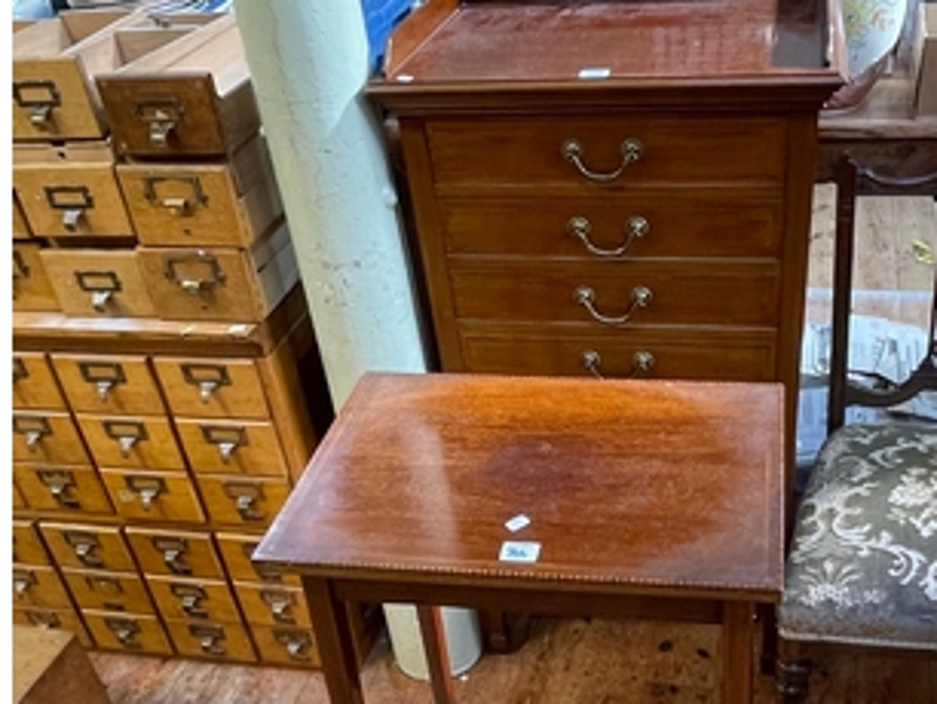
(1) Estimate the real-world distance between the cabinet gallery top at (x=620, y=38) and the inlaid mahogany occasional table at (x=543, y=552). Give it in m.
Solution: ~0.81 m.
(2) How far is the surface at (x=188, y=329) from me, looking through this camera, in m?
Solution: ~1.82 m.
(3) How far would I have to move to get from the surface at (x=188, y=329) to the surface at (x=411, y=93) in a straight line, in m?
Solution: ~0.48 m.
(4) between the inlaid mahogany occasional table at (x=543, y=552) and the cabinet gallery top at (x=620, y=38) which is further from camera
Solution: The cabinet gallery top.
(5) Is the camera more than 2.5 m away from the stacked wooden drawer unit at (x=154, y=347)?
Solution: No.
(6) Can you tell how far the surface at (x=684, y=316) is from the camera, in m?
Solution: ~1.76 m.
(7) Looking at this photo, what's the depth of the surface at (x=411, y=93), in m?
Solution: ~1.61 m.
